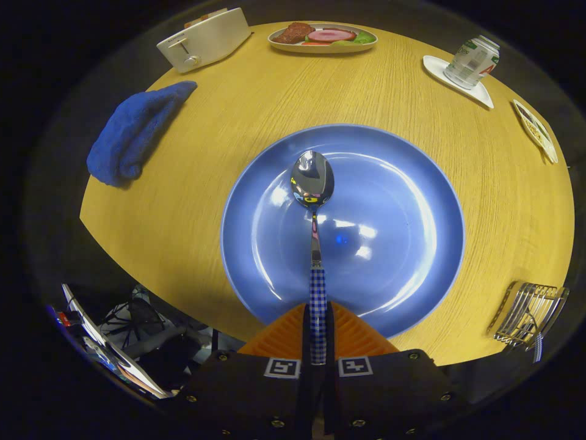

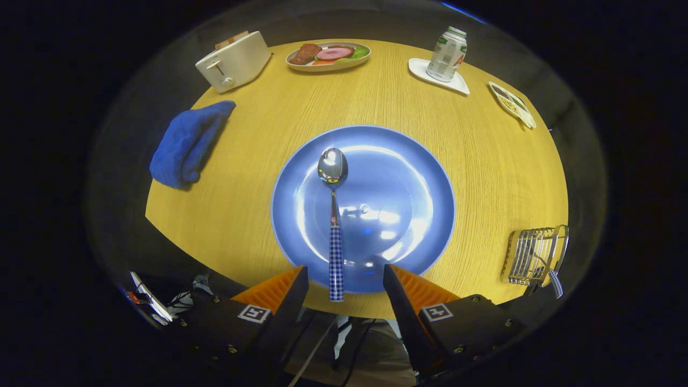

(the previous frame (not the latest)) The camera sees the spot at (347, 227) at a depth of 16.3 cm.
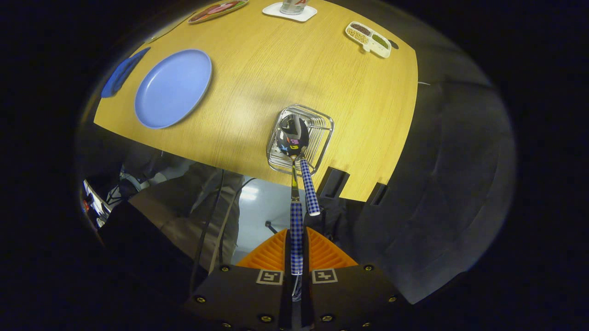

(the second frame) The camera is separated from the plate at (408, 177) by 20.1 cm.
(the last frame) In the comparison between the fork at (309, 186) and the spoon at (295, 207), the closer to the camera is the spoon.
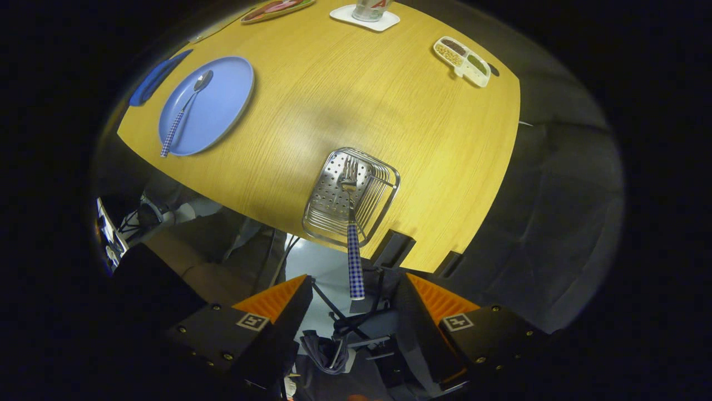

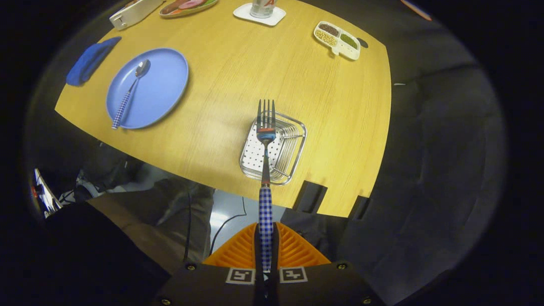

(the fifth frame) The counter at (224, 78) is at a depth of 29.6 cm.
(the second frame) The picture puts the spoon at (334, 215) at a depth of 18.2 cm.
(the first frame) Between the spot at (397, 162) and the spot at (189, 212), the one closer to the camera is the spot at (397, 162).
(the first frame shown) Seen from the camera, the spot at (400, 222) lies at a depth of 15.6 cm.
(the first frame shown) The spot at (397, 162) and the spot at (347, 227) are 8.2 cm apart.
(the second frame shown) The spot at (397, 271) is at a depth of 13.5 cm.
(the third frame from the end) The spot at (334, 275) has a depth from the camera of 6.1 cm.
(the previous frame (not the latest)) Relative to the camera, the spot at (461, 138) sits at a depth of 26.9 cm.
